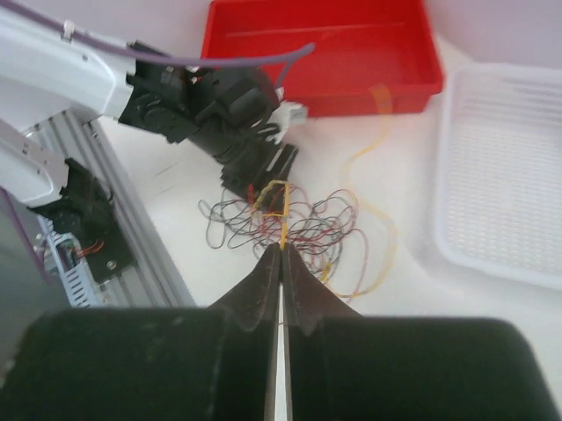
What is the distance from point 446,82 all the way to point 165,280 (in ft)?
1.819

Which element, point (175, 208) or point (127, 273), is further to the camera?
point (175, 208)

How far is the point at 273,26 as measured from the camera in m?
0.779

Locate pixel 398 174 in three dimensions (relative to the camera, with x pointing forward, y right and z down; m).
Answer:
(0.600, 0.208, -0.065)

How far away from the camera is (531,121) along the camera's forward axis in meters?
0.590

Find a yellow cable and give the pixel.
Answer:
[283,226]

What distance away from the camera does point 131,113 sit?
337mm

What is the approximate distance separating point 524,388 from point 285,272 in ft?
0.273

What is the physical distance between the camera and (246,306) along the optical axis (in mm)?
81

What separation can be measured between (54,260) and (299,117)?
0.477 metres

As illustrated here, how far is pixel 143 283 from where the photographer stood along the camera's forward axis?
21.50 inches

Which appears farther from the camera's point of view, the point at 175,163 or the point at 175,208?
the point at 175,163

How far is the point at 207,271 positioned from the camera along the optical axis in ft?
1.794

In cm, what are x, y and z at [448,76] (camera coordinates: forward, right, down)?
(55.2, 27.4, -22.0)

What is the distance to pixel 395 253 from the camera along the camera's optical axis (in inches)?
21.20

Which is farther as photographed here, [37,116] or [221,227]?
[37,116]

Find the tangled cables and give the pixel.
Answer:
(322, 230)

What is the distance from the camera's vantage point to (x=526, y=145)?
591mm

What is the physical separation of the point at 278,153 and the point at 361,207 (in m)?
0.183
